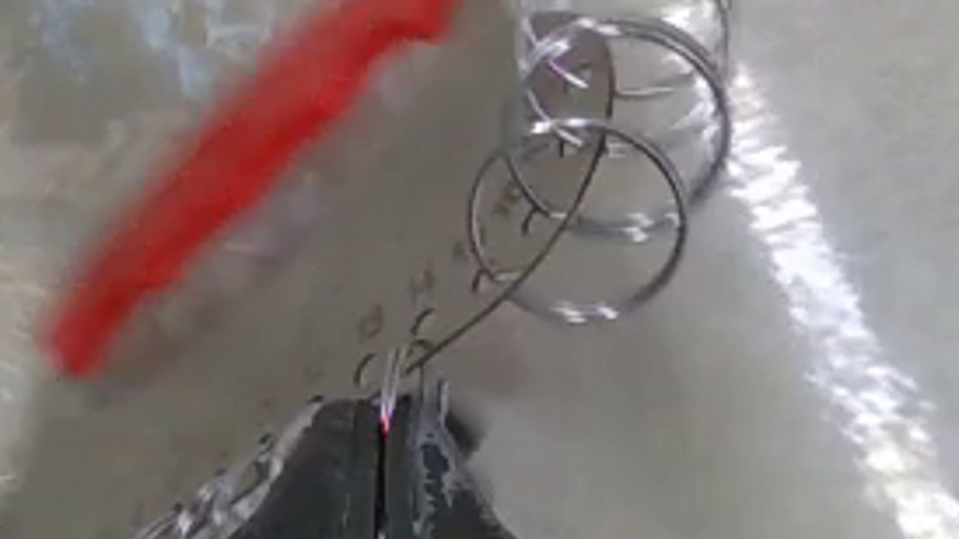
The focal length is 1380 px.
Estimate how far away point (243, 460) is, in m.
0.26
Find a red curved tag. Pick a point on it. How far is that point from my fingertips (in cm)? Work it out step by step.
Where the fingertips would meet: at (382, 428), depth ≈ 14.9 cm
Red curved tag: at (404, 5), depth ≈ 24.4 cm
Forward = object depth − fingertip depth = 24.4 − 14.9 = 9.5 cm
Right of the fingertips ≈ 0.3 cm
Down from the fingertips ≈ -6.3 cm
Distance = √(forward² + right² + down²) = √(9.5² + 0.3² + (-6.3)²) = 11.4 cm
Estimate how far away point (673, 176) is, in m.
0.24
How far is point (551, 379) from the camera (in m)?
0.25
